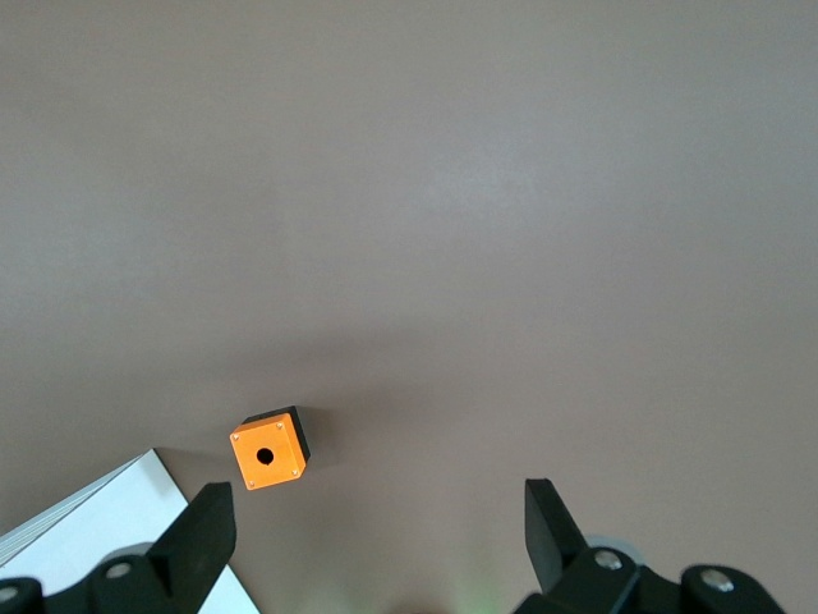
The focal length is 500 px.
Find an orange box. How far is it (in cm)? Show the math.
Position in the image: (271, 450)
Edge pixels: (260, 415), (281, 482)
Size in the image = sqrt((281 - 260)^2 + (482 - 415)^2) = 70 px
Physical size: about 8.9 cm
Distance from the camera = focal length * physical size / size in the image = 500 * 8.9 / 70 = 63.6 cm
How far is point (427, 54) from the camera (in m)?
0.61
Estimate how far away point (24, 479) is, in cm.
69.7
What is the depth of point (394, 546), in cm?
70.5
